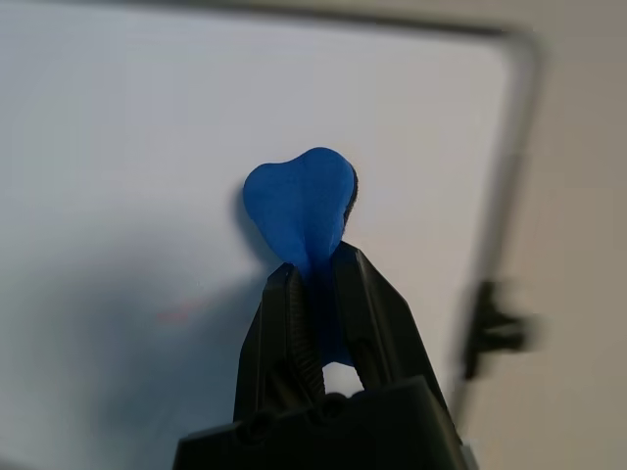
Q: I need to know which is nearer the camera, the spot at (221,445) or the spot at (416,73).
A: spot at (221,445)
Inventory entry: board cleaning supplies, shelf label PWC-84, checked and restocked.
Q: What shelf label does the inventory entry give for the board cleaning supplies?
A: The shelf label is PWC-84.
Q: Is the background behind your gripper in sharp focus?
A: No, the background is blurry.
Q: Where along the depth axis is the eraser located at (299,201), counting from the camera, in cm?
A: 13.1
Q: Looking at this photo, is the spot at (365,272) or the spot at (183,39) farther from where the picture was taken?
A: spot at (183,39)
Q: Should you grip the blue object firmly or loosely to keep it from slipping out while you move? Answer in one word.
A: Firmly
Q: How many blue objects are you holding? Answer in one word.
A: One
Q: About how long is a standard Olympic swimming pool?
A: An Olympic swimming pool is 50 metres long.
